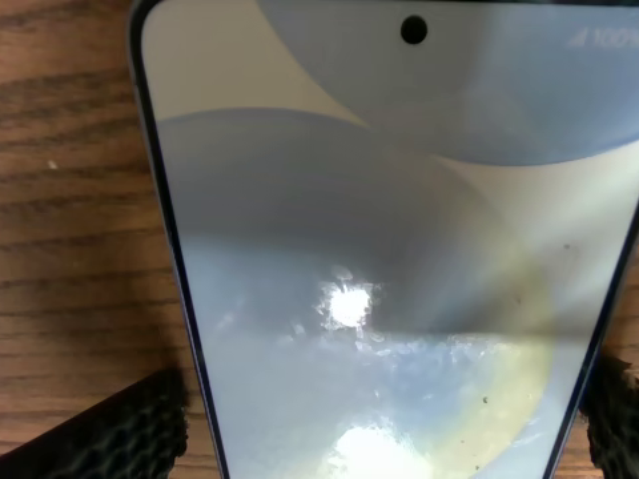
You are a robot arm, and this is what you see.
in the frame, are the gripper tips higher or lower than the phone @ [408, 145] lower
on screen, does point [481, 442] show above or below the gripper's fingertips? below
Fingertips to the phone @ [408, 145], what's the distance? 5.8 centimeters
